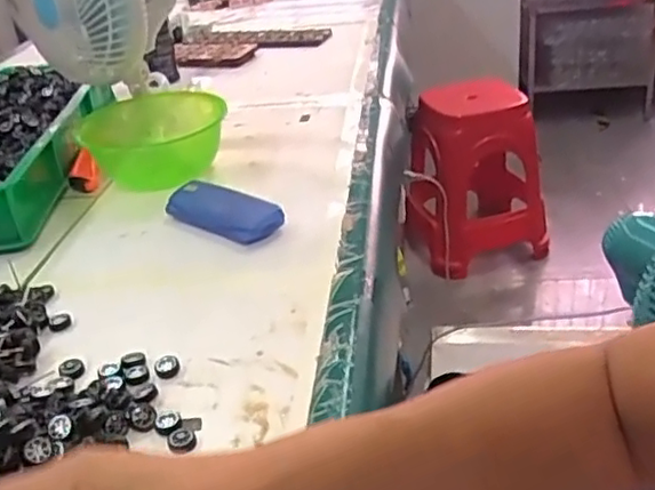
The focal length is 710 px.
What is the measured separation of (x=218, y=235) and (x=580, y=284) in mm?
1498

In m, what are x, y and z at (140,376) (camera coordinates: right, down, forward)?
(-0.150, 0.105, 0.569)

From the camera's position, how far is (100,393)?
544 millimetres

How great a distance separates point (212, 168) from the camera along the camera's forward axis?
0.924 meters

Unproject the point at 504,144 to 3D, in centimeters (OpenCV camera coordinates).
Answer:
(50.0, -28.4, 200.4)

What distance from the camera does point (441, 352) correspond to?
1032 mm

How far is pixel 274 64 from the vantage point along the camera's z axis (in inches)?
52.71

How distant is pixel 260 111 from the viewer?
1.114 m

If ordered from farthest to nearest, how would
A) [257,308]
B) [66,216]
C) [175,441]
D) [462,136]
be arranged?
[462,136]
[66,216]
[257,308]
[175,441]

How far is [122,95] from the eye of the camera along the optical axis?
43.18 inches

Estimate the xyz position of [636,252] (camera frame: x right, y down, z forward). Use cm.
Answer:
(36.9, 1.0, 85.1)

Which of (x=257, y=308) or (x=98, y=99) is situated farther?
(x=98, y=99)

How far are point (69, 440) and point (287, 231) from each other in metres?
0.337

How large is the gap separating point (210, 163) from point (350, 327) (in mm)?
385

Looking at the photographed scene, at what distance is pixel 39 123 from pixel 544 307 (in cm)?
150.0

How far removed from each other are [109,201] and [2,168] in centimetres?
12.3

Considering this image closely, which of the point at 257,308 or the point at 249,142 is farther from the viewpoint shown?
the point at 249,142

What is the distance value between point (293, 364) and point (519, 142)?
1.620 m

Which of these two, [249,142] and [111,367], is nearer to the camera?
[111,367]

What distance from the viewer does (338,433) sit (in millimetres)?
341

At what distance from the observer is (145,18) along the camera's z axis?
92.4 cm

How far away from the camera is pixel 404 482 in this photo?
336mm

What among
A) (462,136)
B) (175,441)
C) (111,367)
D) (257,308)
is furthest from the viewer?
(462,136)
